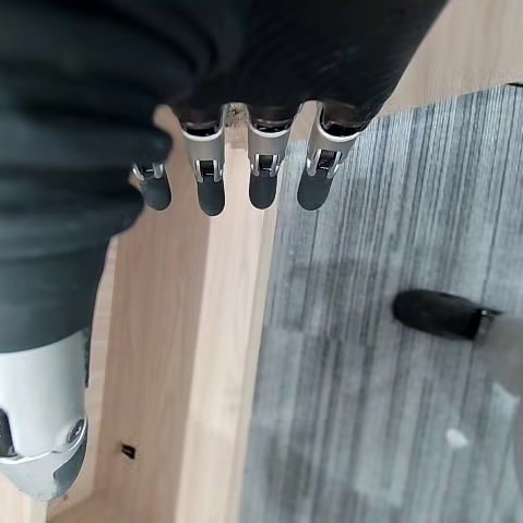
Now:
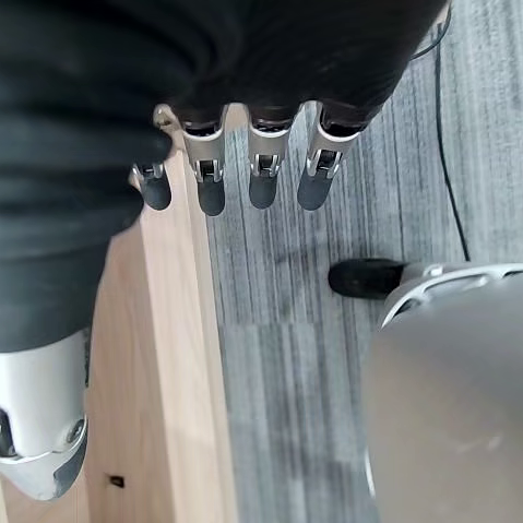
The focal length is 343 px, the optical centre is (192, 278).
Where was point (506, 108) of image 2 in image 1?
out of view
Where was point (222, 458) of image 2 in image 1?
[236, 456]
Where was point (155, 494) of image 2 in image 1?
[162, 473]
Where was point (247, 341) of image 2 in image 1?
[289, 347]
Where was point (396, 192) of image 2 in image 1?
[492, 231]
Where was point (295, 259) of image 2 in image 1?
[362, 276]
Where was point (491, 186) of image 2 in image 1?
out of view
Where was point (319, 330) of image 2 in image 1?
[369, 354]
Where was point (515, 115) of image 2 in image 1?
out of view
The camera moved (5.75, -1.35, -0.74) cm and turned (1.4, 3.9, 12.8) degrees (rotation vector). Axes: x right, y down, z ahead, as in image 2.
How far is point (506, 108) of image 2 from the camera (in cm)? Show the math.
Match in image 1: out of view, so can't triangulate
Depth by eye ≈ 45.4 cm
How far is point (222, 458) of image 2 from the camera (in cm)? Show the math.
Match in image 1: (236, 456)
Lens distortion: small
With the camera's turn undone = (236, 456) rotated by (-1.4, -3.9, -12.8) degrees = (252, 453)
Parallax in x = 252 - 222 = 30 px
Pixels from centre = 252 - 192 = 60 px
Depth = (focal length * move right - pixels from centre * move ahead) / parallax = (343 * 5.75 - 60 * (-0.74)) / 30 = (1972.25 - (-44.4)) / 30 = 2016.65 / 30 = 67.2 cm
